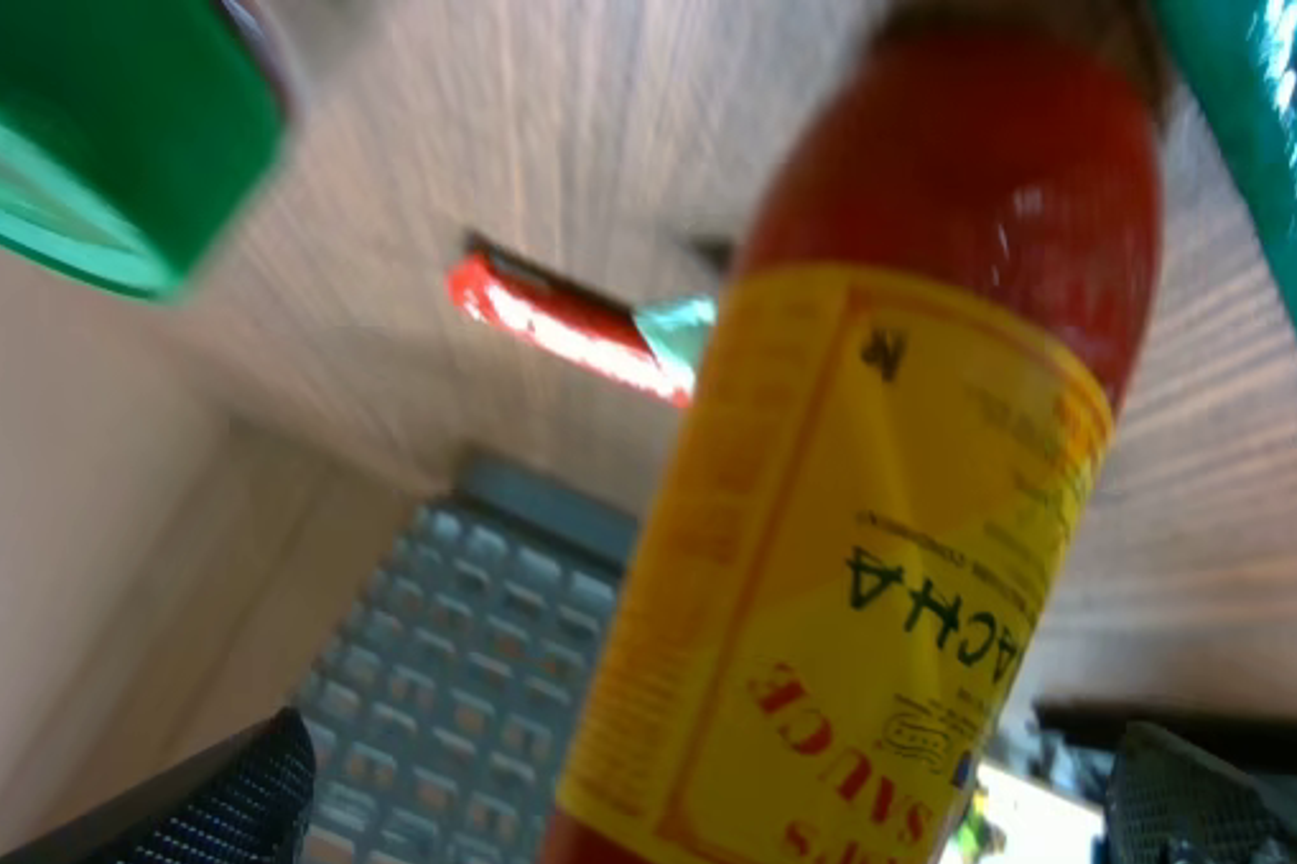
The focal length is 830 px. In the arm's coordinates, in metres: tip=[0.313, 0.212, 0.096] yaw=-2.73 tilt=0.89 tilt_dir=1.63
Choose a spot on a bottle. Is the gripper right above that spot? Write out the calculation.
Bottle: pixel (918, 358)
Where the gripper would land: (708, 760)
Error right in the picture ≈ 0.005 m
Error up in the picture ≈ 0.014 m
Picture right, in the arm's axes = (cos(yaw), sin(yaw)) = (cos(-2.73), sin(-2.73)) = (-0.916, -0.400)
Picture up, in the arm's axes = (-sin(yaw), cos(yaw)) = (0.400, -0.916)
Move = error right × picture right + error up × picture up = 0.005 × (-0.916, -0.400) + 0.014 × (0.400, -0.916) = (0.001, -0.015) m
Target = tip + move = (0.313, 0.212) + (0.001, -0.015) = (0.314, 0.197) m
Length of the move = √(0.001² + (-0.015)²) = 0.015 m
Lined up (within 0.02 m)? 0.015 < 0.02, so yes
